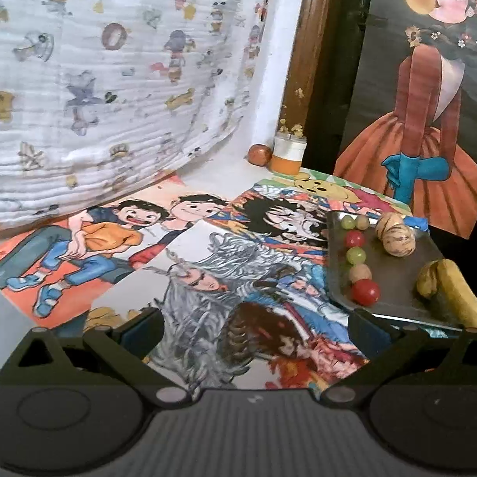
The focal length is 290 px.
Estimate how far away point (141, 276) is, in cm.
25.9
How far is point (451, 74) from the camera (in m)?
0.698
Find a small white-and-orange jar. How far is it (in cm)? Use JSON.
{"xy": [289, 154], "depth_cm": 70.3}
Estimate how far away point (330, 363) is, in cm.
20.9
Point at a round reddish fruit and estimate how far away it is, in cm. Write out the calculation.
Position in the image: (259, 154)
Edges: (248, 150), (270, 159)
Apparent span = sqrt((270 - 248)**2 + (159 - 150)**2) = 24 px
Real span ~ 6.5 cm
Depth = focal length * real span / apparent span = 290 * 6.5 / 24 = 78.5 cm
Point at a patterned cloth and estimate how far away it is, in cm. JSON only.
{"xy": [78, 87], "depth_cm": 23.5}
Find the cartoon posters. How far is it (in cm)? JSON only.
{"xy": [210, 282], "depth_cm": 27.7}
